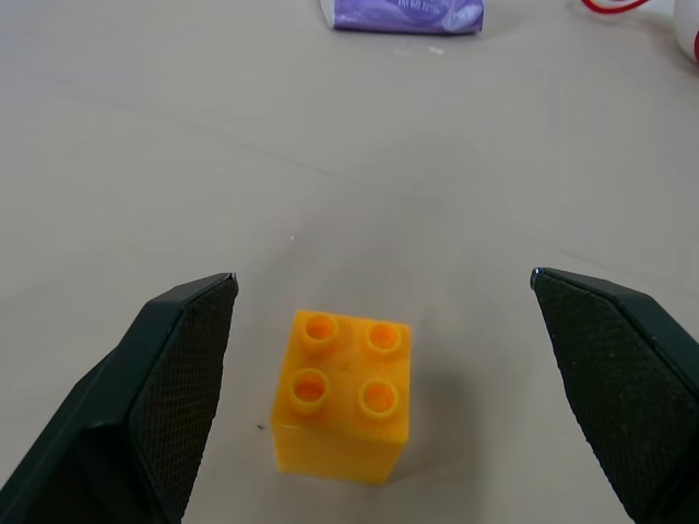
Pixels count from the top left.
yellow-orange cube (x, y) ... (343, 393)
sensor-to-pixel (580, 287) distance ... 3.3in.
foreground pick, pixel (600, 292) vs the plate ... Can't see any plate.
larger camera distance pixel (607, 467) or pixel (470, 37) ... Pixel (470, 37).
